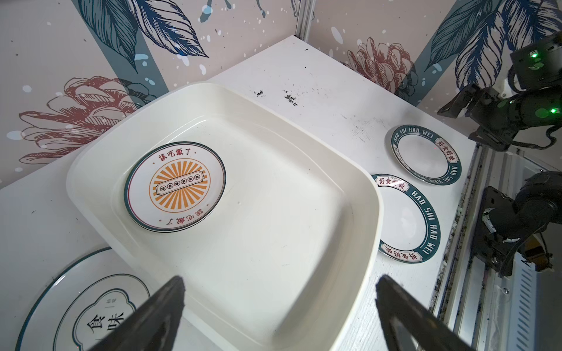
In the wrist camera view, aligning the jaws with the black-rimmed plate at (x=91, y=310) takes a move of 0.272 metres to the left and 0.211 metres down.
The forward offset of the black-rimmed plate at (x=91, y=310) from the gripper's fingertips along the approach axis is 0.114 metres.
The forward offset of the white plastic bin at (x=274, y=243) from the gripper's fingertips along the approach axis is 0.210 metres.
Centering the tool tip on the white plastic bin at (x=274, y=243) calls for a sideways translation of 0.007 metres to the left.
